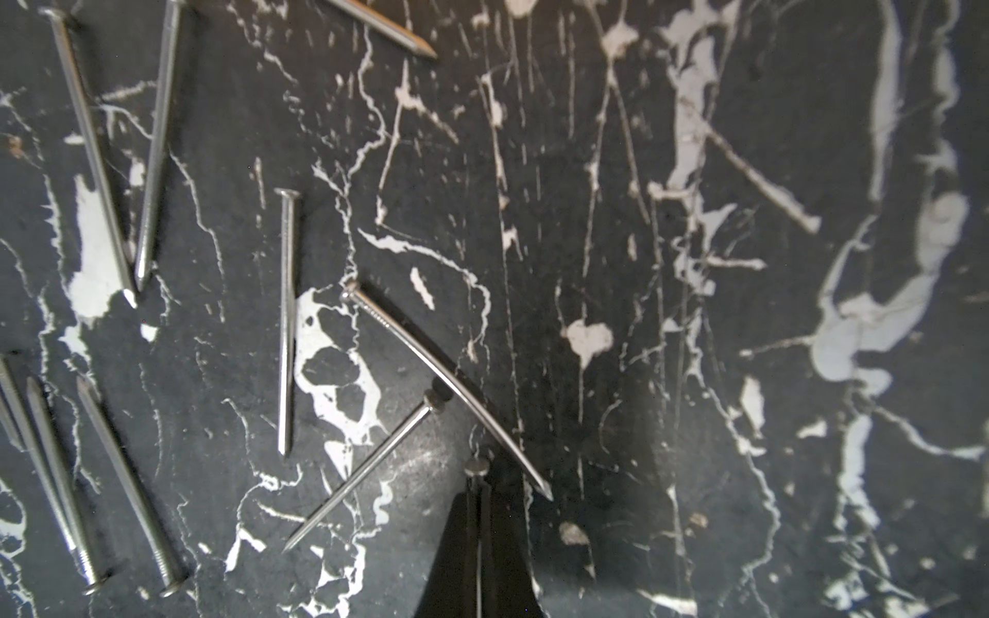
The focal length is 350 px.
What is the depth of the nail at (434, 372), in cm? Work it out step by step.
Actual size ≈ 6.7 cm
Edges: (345, 285), (549, 484)
Size in the image = √((549 − 345)² + (484 − 285)²) = 285 px
Distance = focal length × actual size ÷ size in the image = 350 × 6.7 ÷ 285 = 8.2 cm
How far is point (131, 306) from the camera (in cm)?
9.4
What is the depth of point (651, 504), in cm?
8.2
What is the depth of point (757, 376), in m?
0.07
